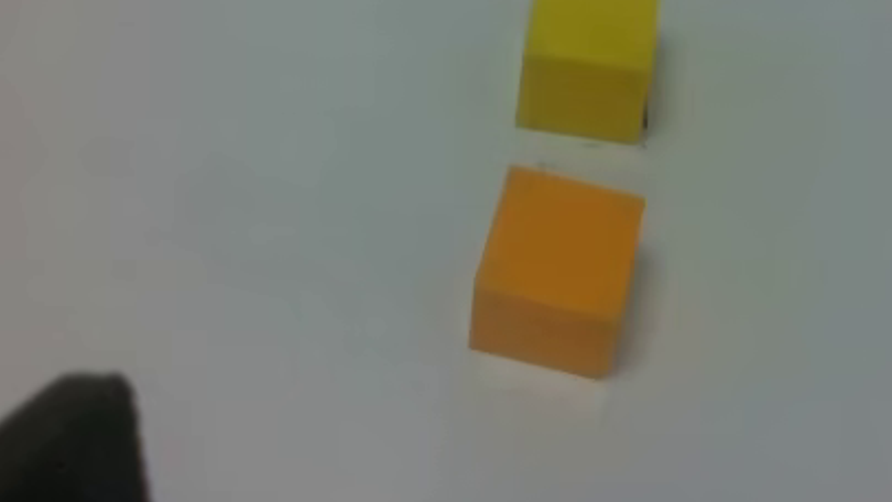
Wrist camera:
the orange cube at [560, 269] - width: 1.6 inches
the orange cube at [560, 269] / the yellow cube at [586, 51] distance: 3.0 inches
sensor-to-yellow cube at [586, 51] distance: 16.1 inches
